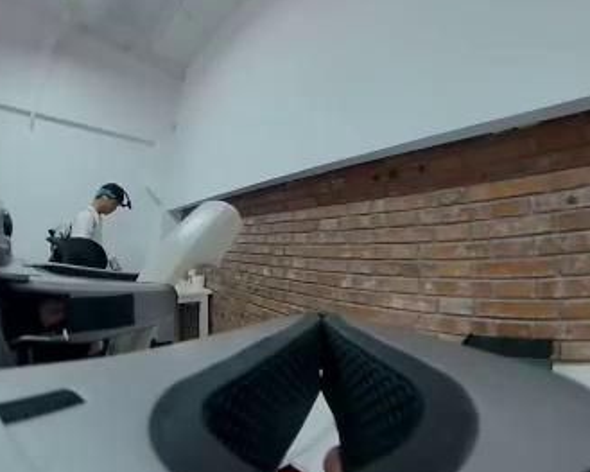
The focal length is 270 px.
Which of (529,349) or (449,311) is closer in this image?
(529,349)

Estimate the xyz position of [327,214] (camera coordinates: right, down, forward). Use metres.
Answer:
(0.144, -0.095, 1.211)

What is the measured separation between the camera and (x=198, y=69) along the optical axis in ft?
8.354

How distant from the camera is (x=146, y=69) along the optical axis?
2.703 meters

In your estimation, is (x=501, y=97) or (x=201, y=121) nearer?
(x=501, y=97)

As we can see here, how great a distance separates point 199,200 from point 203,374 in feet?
6.801

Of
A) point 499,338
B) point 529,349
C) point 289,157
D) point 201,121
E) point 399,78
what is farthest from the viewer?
point 201,121

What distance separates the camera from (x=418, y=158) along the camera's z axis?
0.876 meters

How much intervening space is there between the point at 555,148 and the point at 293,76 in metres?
1.178

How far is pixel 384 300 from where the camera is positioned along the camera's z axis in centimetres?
97.5

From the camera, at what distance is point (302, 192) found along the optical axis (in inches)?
53.01

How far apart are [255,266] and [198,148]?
3.923ft

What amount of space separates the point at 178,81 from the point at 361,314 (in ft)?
11.040

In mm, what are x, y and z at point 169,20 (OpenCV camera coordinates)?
(-1376, -2149, 2154)

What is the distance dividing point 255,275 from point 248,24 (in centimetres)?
189.3

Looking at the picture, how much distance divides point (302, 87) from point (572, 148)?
1.115m

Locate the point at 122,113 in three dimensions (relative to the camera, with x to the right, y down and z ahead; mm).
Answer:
(-1938, -1258, 2560)

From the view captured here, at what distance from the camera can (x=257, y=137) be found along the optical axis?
4.712ft

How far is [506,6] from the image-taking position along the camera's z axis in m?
0.473

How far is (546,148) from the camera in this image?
55.8cm

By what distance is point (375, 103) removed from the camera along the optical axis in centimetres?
85.0

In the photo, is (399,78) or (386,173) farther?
(386,173)

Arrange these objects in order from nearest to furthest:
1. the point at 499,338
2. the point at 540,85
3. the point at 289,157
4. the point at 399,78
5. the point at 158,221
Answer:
the point at 540,85 < the point at 499,338 < the point at 399,78 < the point at 289,157 < the point at 158,221
